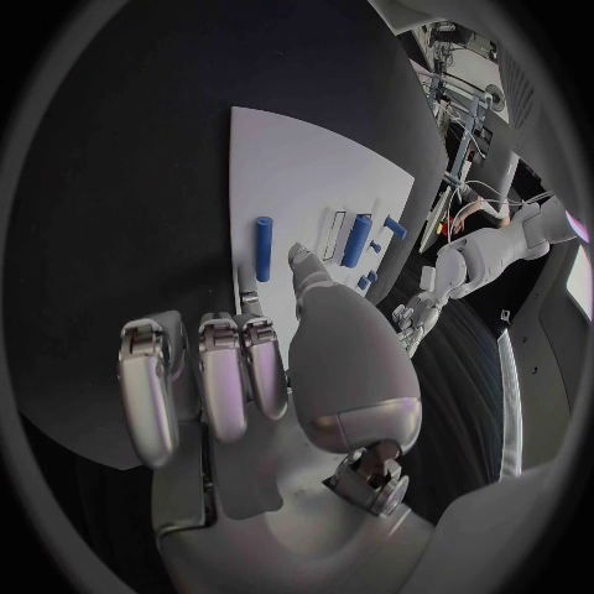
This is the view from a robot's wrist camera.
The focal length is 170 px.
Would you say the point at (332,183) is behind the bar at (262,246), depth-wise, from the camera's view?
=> Yes
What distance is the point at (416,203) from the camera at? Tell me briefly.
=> Its depth is about 37.8 cm.
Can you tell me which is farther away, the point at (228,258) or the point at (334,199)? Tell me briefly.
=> The point at (334,199) is further away.
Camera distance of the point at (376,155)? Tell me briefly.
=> The depth is 17.9 cm.
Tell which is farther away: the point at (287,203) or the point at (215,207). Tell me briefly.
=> The point at (287,203) is the farther one.
